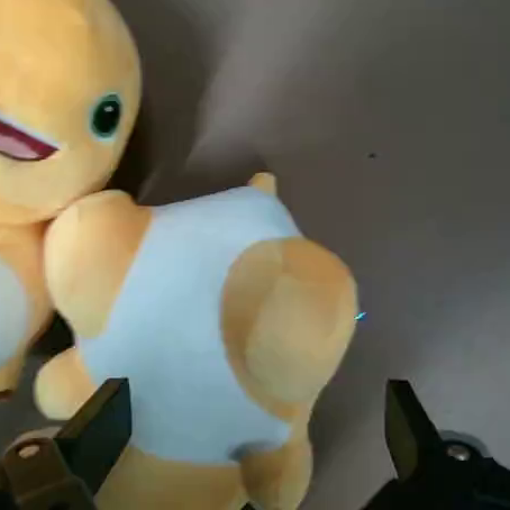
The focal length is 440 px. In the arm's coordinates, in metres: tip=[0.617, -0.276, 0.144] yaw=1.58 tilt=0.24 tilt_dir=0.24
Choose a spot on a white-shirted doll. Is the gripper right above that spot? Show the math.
White-shirted doll: at (205, 331)
Spot straight below the gripper: (261, 365)
Error right in the image ≈ -0.024 m
Error up in the image ≈ 0.003 m
Image right, in the arm's axes = (cos(yaw), sin(yaw)) = (cos(1.58), sin(1.58)) = (-0.009, 1.000)
Image up, in the arm's axes = (-sin(yaw), cos(yaw)) = (-1.000, -0.009)
Move = error right · image right + error up · image up = -0.024 · (-0.009, 1.000) + 0.003 · (-1.000, -0.009) = (-0.003, -0.024) m
Target = tip + move = (0.617, -0.276) + (-0.003, -0.024) = (0.614, -0.300) m
Distance to move = √((-0.003)² + (-0.024)²) = 0.024 m
Lined up (within 0.02 m)? 0.024 ≥ 0.02, so no
